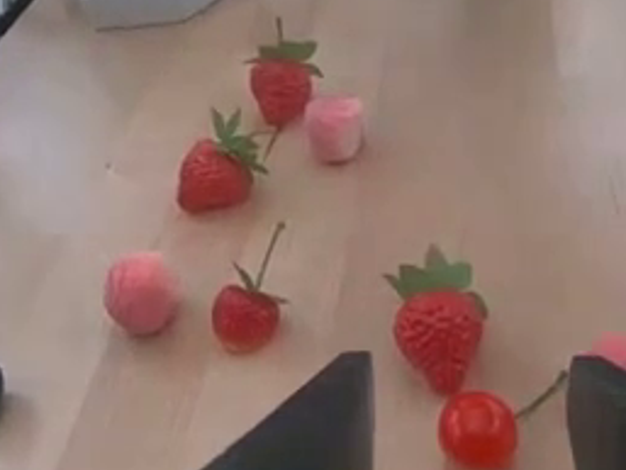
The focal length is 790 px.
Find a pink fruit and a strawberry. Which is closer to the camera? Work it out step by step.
Pink fruit: at (140, 281), depth ≈ 31.3 cm
Strawberry: at (437, 327), depth ≈ 27.3 cm
Compare the depths: 27.3 < 31.3
Answer: strawberry
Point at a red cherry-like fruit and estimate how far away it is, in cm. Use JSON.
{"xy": [242, 305], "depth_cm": 30.6}
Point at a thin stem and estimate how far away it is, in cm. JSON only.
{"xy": [539, 403], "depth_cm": 27.4}
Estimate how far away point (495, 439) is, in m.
0.25
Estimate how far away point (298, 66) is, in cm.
41.3
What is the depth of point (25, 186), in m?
0.42
